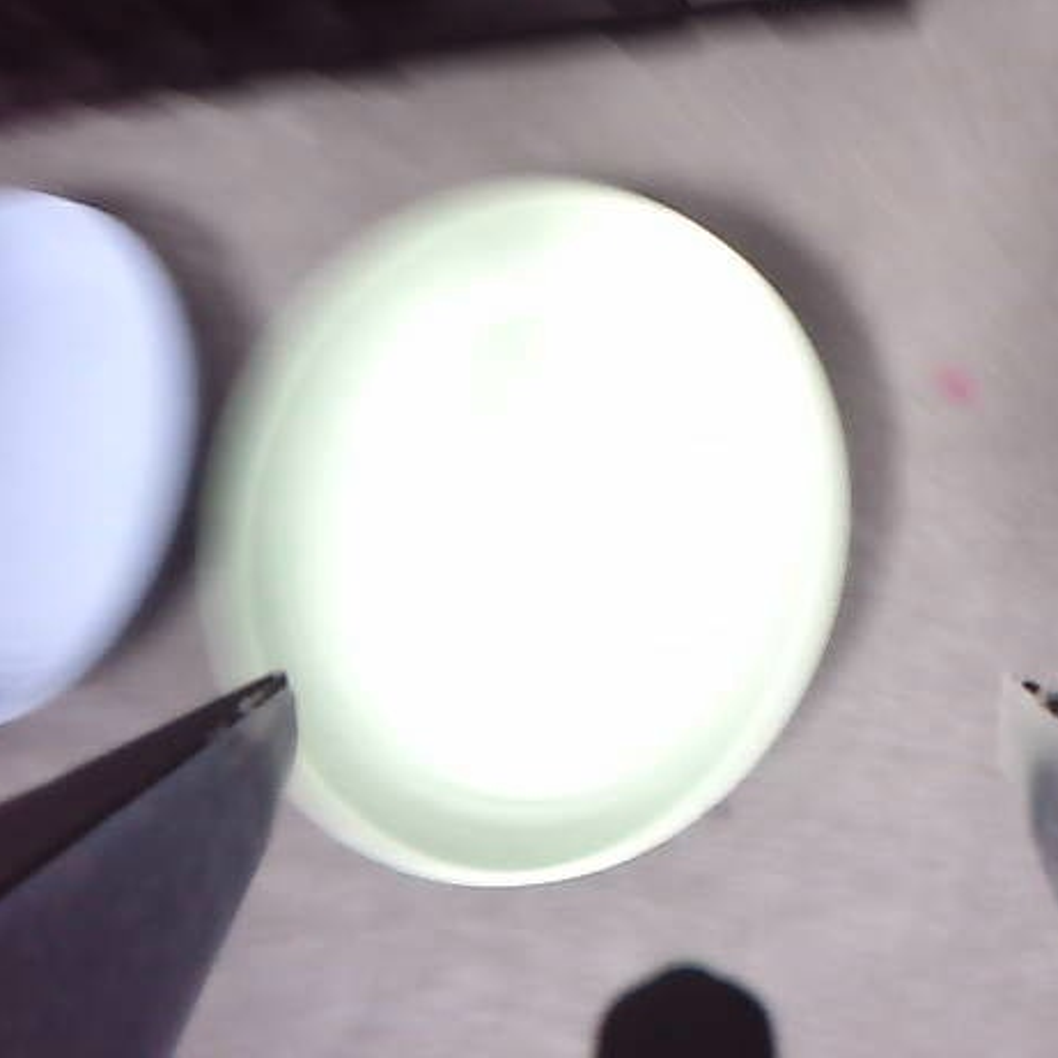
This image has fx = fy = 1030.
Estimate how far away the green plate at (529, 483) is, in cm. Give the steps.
True span ~ 21.2 cm
Edge pixels: (529, 180), (529, 882)
Span in the image = 882 - 180 = 702 px
Depth = focal length * true span / span in the image = 1030 * 21.2 / 702 = 31.1 cm
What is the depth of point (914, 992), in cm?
26.5
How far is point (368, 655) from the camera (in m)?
0.336
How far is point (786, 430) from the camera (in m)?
0.293
